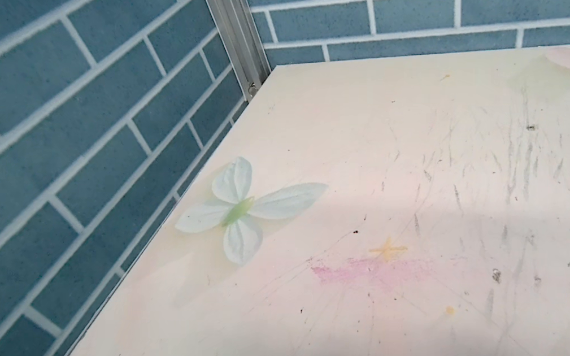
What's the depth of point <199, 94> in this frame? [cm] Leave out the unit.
46

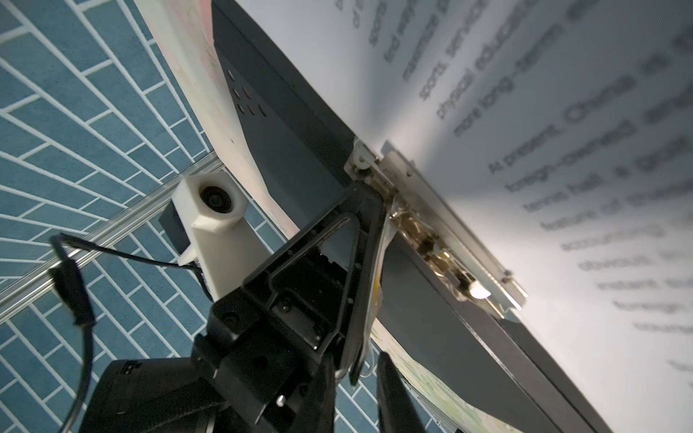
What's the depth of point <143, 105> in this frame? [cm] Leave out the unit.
38

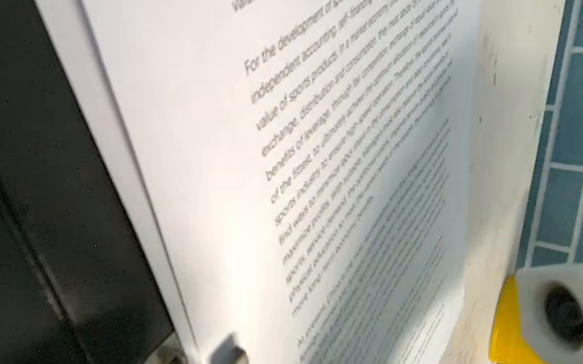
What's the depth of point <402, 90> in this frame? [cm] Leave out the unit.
19

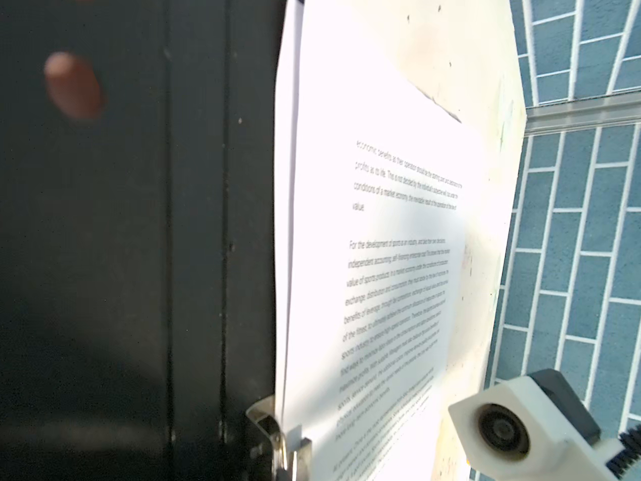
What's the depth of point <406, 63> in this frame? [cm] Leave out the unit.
17

